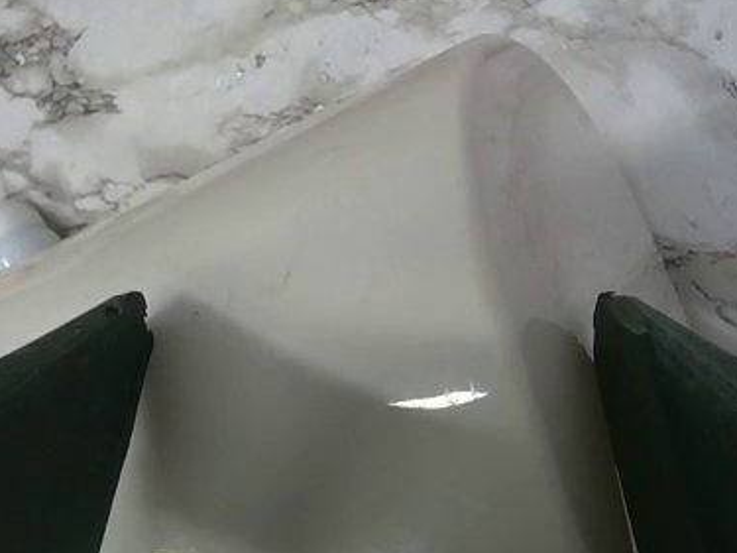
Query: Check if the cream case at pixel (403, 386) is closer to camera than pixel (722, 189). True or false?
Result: true
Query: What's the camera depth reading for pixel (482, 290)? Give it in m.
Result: I'd say 0.134 m.
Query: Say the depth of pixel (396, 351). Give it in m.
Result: 0.135 m, roughly.
